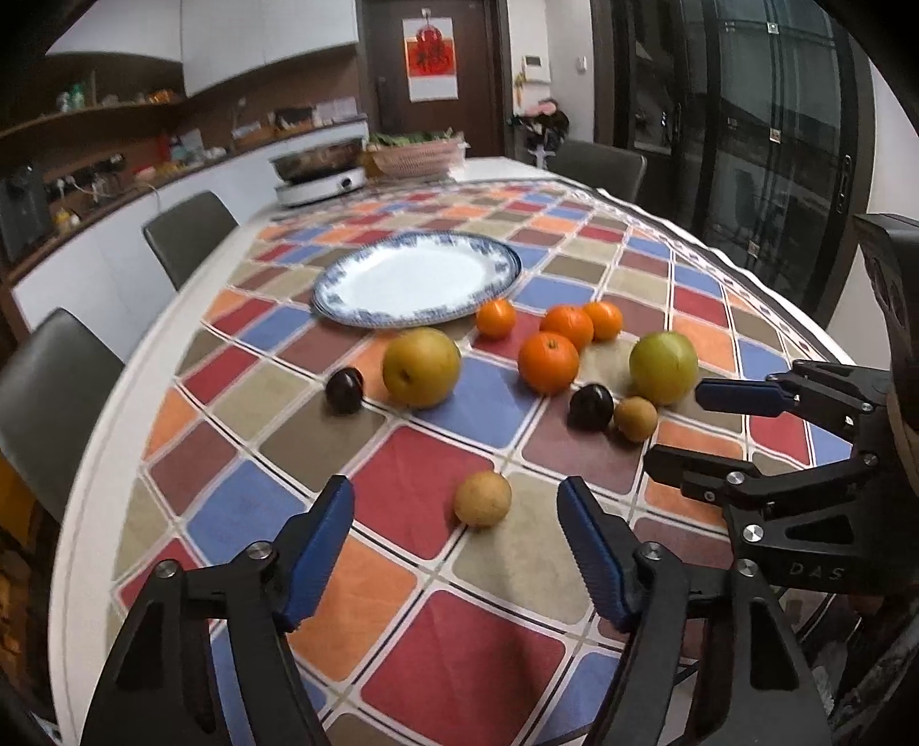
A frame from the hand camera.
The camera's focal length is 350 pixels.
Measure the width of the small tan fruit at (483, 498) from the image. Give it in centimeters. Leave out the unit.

2.7

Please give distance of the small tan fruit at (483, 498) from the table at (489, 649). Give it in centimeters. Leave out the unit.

7.0

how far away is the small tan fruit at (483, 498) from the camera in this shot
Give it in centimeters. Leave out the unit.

15.4

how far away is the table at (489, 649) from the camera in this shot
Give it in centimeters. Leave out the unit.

12.1

